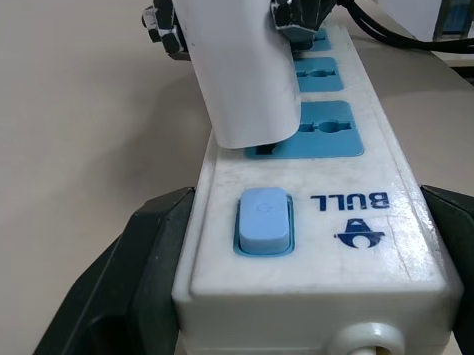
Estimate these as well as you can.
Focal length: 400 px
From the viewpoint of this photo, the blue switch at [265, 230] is 8.3 cm away.
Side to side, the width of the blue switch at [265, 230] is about 1.1 cm.
